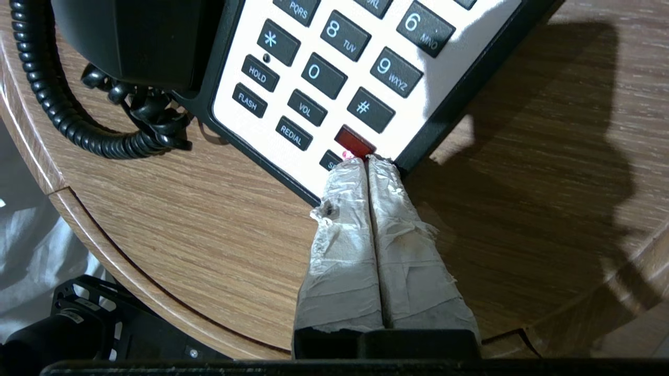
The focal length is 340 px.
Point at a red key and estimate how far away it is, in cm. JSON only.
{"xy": [355, 142], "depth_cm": 11.8}
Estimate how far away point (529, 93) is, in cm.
12.3
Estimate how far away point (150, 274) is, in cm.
23.6
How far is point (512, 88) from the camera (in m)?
0.12
